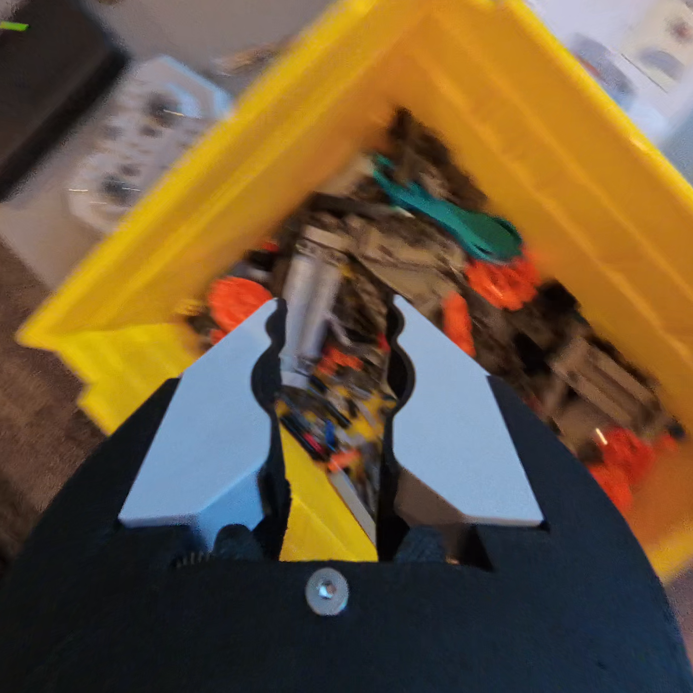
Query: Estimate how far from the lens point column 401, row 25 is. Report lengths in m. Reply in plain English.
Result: Looks like 0.145 meters.
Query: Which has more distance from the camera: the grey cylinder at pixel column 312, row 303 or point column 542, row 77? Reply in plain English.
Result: The grey cylinder at pixel column 312, row 303 is the farther one.
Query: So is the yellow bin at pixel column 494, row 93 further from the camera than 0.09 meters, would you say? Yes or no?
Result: yes
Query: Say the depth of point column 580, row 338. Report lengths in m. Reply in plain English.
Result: I'd estimate 0.205 meters.
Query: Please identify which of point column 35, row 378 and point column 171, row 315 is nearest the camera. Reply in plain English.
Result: I'd say point column 171, row 315.
